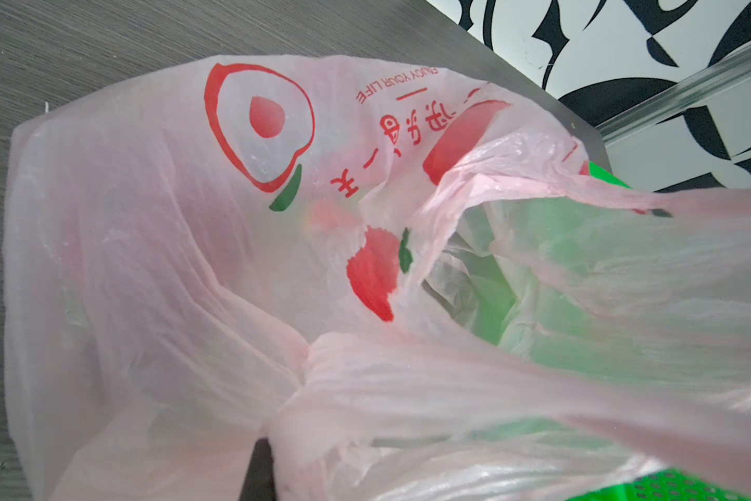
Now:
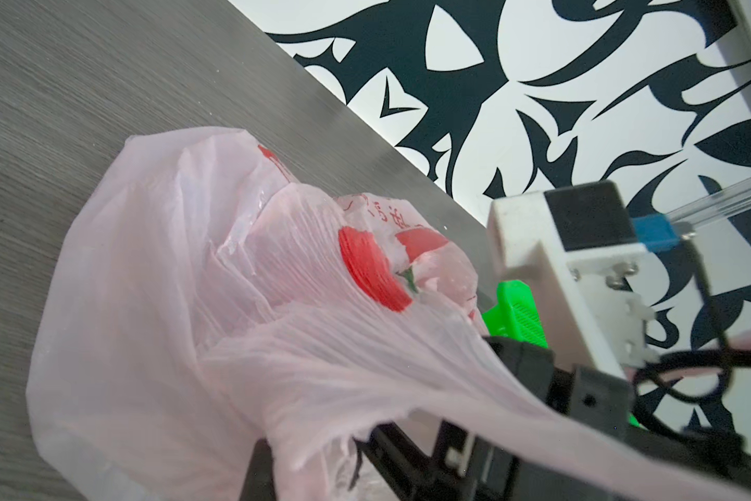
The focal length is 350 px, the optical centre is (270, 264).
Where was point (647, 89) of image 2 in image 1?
out of view
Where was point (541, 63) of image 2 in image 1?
out of view
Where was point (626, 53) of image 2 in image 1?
out of view
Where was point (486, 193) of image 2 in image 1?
[536, 34]
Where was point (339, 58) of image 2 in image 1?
out of view
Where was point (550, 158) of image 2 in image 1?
out of view
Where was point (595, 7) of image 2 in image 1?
out of view
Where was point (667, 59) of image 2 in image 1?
out of view
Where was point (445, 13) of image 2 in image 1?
out of view
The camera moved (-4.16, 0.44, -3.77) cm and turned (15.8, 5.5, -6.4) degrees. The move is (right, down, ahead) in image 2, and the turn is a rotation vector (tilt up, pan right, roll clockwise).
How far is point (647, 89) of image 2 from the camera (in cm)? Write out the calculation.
Same point in image 1: out of view, so can't triangulate
Depth: about 57.3 cm
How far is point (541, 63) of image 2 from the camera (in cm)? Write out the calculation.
Same point in image 1: out of view, so can't triangulate
Depth: about 56.0 cm
